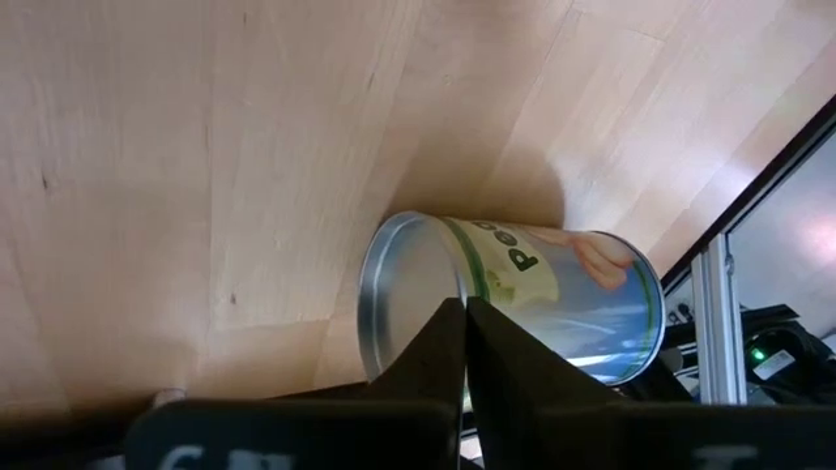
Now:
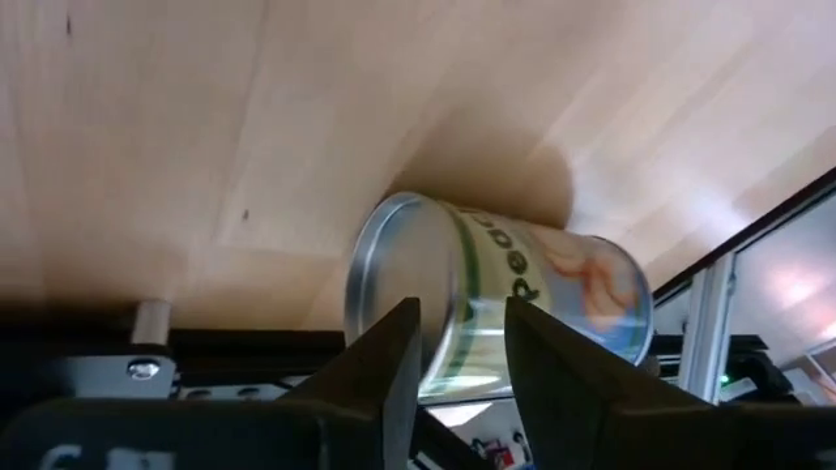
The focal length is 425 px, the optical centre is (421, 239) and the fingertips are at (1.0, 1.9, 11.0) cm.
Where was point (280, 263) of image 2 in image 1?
[276, 333]
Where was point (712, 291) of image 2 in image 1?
[712, 275]
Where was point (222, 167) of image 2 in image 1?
[200, 259]
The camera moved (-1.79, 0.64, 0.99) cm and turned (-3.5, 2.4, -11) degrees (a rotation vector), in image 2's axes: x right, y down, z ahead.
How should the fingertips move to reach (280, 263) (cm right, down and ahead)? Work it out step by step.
Same point in image 1: (276, 333)
Lens distortion: small
Corrected for the turn = (276, 333) rotated by (3.5, -2.4, 11) degrees = (244, 276)
Disparity in x = 244 - 280 = -36 px
Pixels from centre = 244 - 421 = -177 px
Depth = (focal length * move right - pixels from centre * move ahead) / disparity = (425 * (-1.79) - (-177) * 0.99) / (-36) = (-760.75 - (-175.23)) / (-36) = -585.52 / (-36) = 16.3 cm
Right of the camera = (x - centre x) * depth / focal length = (280 - 421) * 16.3 / 425 = -5.4 cm
Down from the camera = (y - centre y) * depth / focal length = (263 - 239) * 16.3 / 425 = 0.9 cm
From the fingertips = (right, down, depth) - fingertips = (-5.4, 0.9, 16.3) - (1.0, 1.9, 11.0) = (-6.4, -1.0, 5.3) cm
Between the fingers? no
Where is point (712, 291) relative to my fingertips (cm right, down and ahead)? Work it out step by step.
Same point in image 1: (712, 275)
Lens distortion: small
Corrected for the turn = (712, 275) rotated by (3.5, -2.4, 11) degrees = (676, 300)
Disparity in x = 676 - 712 = -36 px
Pixels from centre = 676 - 421 = 255 px
Depth = (focal length * move right - pixels from centre * move ahead) / disparity = (425 * (-1.79) - 255 * 0.99) / (-36) = (-760.75 - 252.45) / (-36) = -1013.2 / (-36) = 28.1 cm
Right of the camera ~ 19.5 cm
Down from the camera ~ 3.5 cm
From the fingertips = (right, down, depth) - fingertips = (19.5, 3.5, 28.1) - (1.0, 1.9, 11.0) = (18.5, 1.6, 17.1) cm
Between the fingers? no
